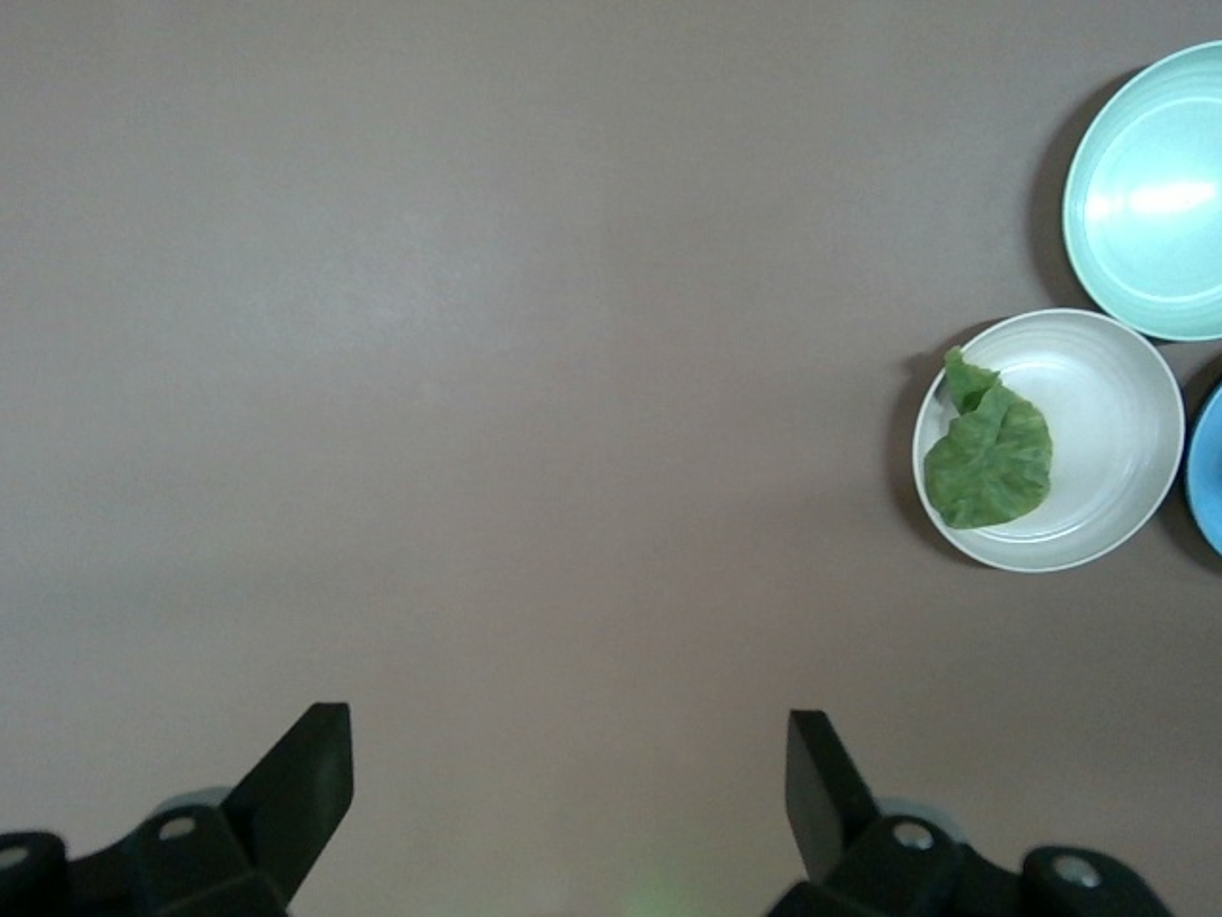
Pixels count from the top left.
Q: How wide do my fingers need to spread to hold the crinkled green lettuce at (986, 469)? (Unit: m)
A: about 0.083 m
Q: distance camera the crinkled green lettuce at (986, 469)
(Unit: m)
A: about 0.561 m
